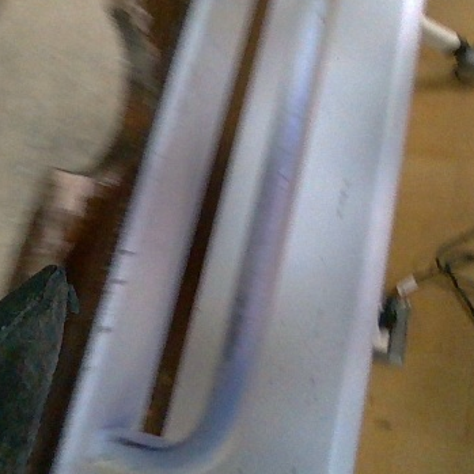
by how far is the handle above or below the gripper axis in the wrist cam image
Down: 4.6 centimeters.
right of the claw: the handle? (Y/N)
N.
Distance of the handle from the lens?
Around 12.4 centimeters.
